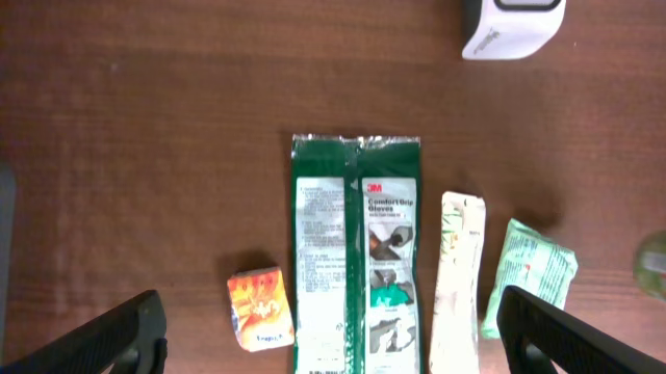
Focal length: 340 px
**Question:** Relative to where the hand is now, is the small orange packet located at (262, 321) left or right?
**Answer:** left

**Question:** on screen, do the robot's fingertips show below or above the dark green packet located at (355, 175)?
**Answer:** below

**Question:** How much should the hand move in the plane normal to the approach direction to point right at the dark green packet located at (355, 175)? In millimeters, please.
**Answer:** 23 right and 76 down

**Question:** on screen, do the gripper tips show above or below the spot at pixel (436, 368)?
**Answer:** above

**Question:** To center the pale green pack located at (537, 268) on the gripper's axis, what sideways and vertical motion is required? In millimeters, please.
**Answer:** 214 right and 159 down

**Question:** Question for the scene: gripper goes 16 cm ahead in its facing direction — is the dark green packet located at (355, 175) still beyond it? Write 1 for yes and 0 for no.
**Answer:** 1

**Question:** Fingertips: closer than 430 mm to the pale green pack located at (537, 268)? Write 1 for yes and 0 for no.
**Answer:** 1

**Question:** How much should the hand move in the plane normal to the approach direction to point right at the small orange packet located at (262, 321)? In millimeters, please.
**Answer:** 69 left and 189 down

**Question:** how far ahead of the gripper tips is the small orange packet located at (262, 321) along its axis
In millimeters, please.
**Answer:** 166

